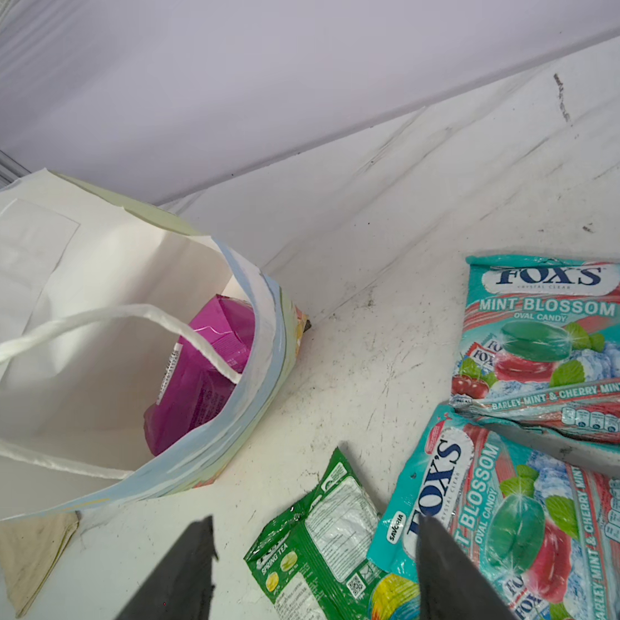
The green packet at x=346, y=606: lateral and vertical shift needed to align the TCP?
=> 2.9 centimetres to the right / 22.6 centimetres down
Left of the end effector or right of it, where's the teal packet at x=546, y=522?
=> right
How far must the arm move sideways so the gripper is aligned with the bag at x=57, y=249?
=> 17.9 centimetres to the left
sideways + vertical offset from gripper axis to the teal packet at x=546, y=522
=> 16.3 centimetres to the right / 14.0 centimetres down
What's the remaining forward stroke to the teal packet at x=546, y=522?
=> approximately 11.2 centimetres
